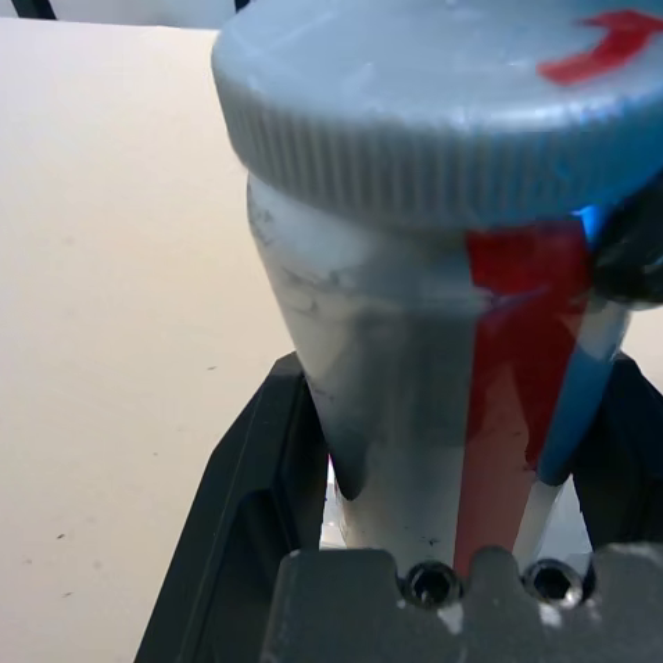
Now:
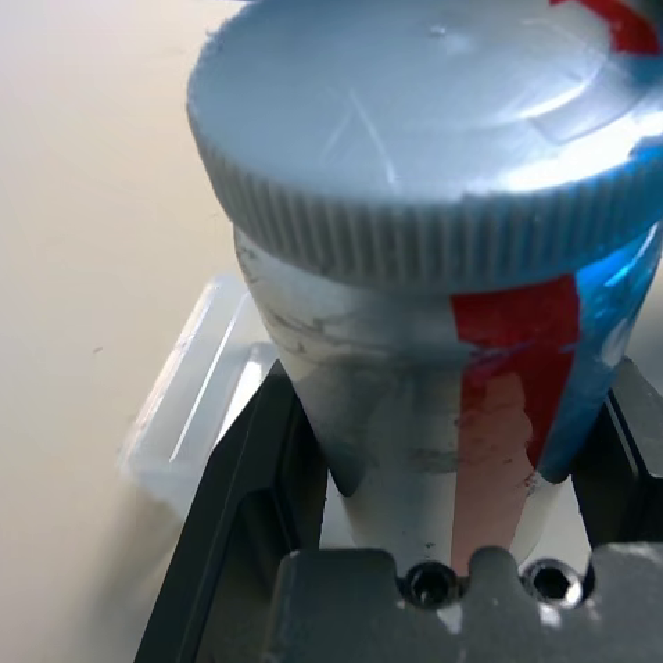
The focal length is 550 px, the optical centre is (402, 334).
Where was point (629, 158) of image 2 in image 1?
moved
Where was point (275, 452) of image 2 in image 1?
on the gripper
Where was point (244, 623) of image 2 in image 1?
on the gripper
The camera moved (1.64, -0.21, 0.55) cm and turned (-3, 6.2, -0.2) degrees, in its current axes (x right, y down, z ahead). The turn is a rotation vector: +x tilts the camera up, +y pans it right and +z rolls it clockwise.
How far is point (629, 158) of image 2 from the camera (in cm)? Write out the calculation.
Match in image 1: it moved, so can't triangulate
Depth ~ 4.9 cm
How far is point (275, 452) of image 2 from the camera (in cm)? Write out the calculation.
Match in image 1: it moves with the camera, so can't triangulate
Depth ~ 8.5 cm
